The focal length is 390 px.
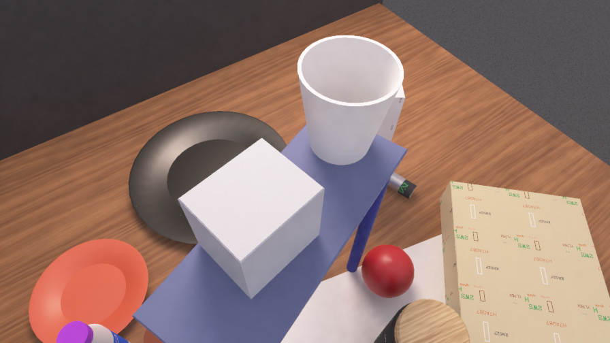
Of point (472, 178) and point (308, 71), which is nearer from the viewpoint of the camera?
point (308, 71)

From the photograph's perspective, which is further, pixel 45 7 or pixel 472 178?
pixel 472 178

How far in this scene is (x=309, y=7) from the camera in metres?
0.842

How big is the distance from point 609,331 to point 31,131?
0.904m

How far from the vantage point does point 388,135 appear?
1.747 ft

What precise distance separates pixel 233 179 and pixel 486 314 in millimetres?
395

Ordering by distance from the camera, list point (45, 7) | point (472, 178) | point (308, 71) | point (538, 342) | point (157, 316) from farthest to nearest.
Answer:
1. point (472, 178)
2. point (45, 7)
3. point (538, 342)
4. point (308, 71)
5. point (157, 316)

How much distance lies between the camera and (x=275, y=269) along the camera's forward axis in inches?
10.98

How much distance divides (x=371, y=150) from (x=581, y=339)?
0.367 meters

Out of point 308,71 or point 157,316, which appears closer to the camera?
point 157,316

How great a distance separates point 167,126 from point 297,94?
0.257 meters

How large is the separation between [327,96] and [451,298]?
0.341 m

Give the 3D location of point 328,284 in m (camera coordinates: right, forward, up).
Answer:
(0.034, 0.553, -0.162)

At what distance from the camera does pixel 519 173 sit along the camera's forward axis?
67.5 cm

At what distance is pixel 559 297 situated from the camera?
49.6cm

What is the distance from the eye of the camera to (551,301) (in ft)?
1.614

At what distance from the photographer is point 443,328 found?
380 mm

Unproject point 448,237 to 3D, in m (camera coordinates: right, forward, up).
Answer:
(0.211, 0.566, -0.097)

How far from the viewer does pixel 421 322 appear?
0.382 metres

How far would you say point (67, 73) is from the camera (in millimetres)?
631

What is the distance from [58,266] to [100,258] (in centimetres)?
5.4

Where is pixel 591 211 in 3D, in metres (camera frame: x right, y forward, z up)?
(0.471, 0.634, -0.067)

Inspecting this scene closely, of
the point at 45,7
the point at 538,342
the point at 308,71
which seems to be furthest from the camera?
the point at 45,7
